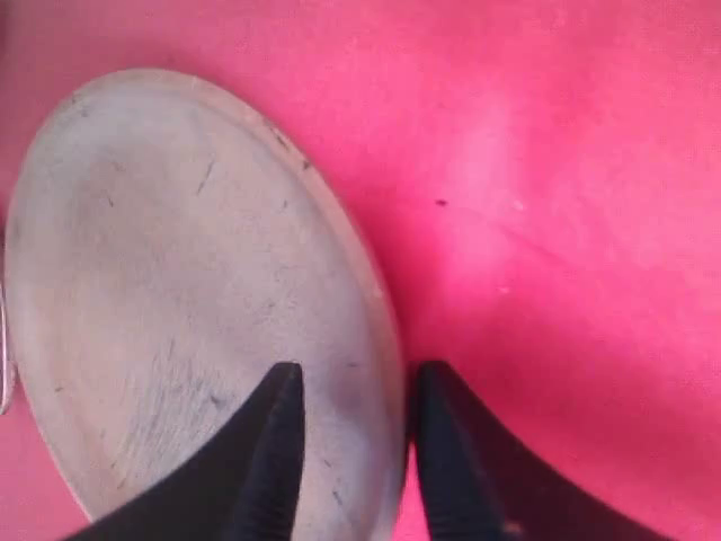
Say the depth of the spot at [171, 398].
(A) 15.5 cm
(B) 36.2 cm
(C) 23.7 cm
(A)
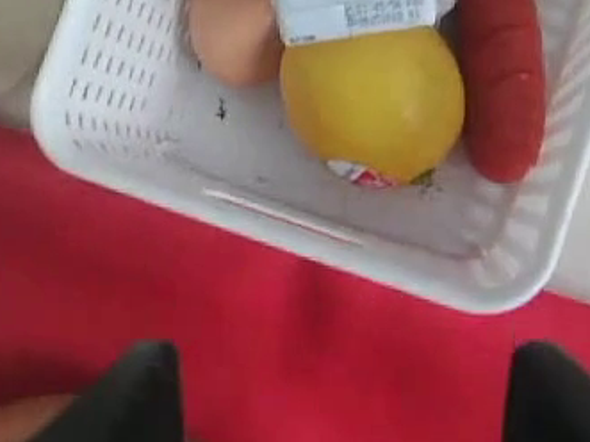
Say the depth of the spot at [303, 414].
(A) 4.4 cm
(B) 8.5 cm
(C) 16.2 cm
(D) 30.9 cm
(D)
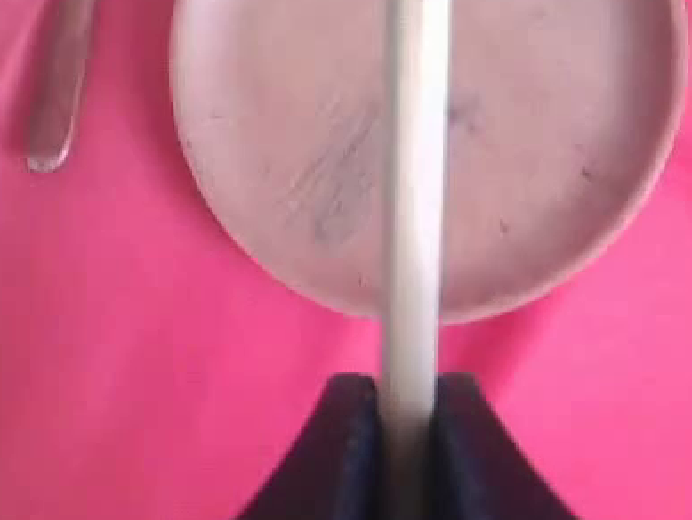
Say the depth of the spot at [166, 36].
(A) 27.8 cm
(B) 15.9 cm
(A)
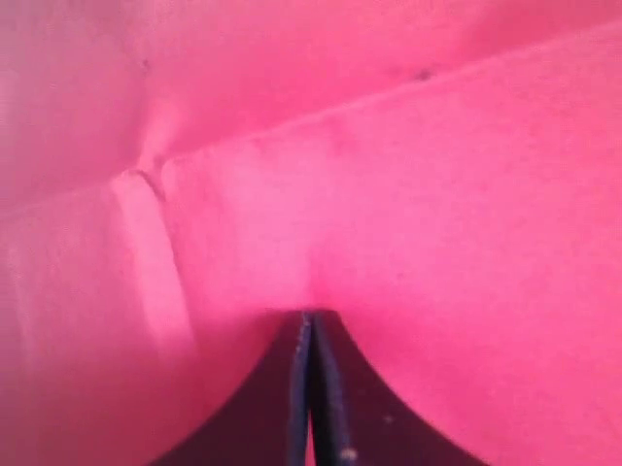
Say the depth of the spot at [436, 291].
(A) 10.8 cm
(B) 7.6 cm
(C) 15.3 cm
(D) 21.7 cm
(A)
